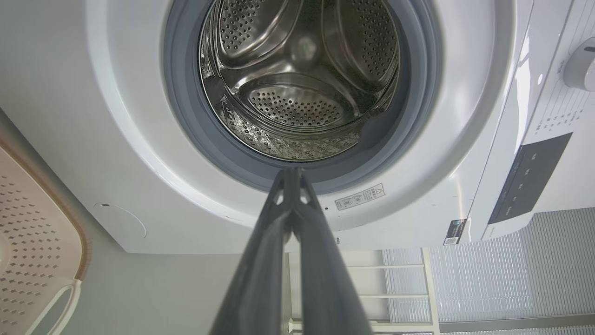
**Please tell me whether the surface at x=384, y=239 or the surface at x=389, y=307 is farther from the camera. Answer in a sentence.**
As for the surface at x=384, y=239 and the surface at x=389, y=307, the farther away is the surface at x=389, y=307.

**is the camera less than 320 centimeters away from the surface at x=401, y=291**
yes

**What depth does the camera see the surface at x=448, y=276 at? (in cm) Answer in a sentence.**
Measured from the camera, the surface at x=448, y=276 is 190.5 centimeters away.

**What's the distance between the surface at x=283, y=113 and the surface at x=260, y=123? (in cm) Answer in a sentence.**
The estimated distance from the surface at x=260, y=123 to the surface at x=283, y=113 is 7.9 centimeters.

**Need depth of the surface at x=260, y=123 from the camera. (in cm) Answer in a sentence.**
The surface at x=260, y=123 appears at a camera distance of 70.8 centimeters.

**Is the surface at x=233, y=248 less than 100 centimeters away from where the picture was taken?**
yes

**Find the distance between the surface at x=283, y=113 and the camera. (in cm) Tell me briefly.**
The surface at x=283, y=113 sits 71.6 centimeters from the camera.

